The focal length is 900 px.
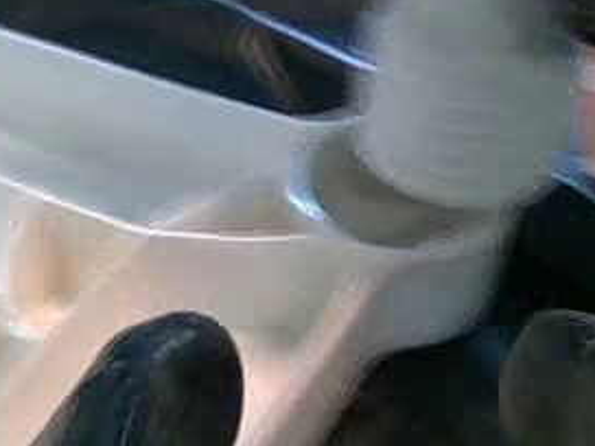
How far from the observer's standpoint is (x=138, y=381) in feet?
0.256

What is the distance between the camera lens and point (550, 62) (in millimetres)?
171

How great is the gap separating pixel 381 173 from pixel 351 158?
1.0 cm

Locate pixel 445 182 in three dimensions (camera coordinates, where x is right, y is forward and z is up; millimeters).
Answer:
(32, 194, 9)

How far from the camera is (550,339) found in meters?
0.093

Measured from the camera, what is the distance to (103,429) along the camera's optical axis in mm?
71

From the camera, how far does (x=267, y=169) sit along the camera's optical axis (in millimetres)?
222

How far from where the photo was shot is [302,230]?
7.91 inches

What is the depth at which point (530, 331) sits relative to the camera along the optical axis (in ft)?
0.322

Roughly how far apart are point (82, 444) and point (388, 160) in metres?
0.139

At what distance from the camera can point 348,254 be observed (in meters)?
0.195

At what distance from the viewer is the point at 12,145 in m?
0.269

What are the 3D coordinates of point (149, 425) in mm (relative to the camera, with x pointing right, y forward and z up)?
(-12, 73, -17)

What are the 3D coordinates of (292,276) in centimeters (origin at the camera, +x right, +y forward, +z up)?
(-0.1, 19.8, -1.2)
